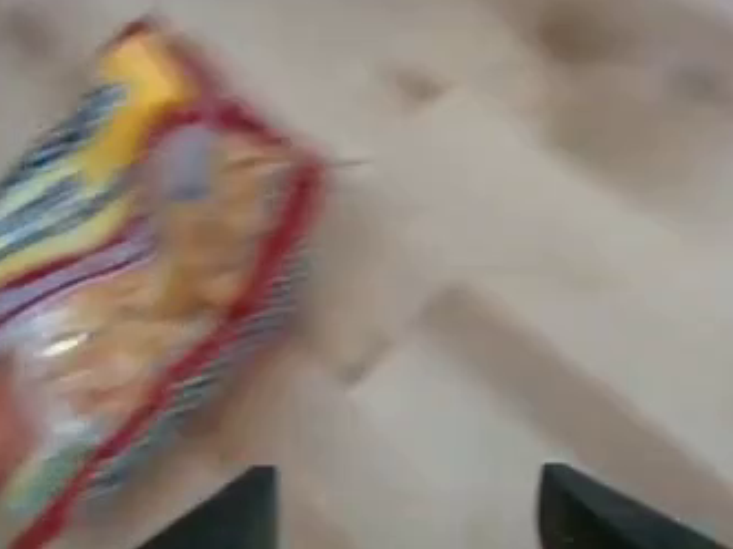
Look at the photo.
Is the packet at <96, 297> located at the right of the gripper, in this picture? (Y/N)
N
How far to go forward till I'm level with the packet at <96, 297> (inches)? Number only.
3.9
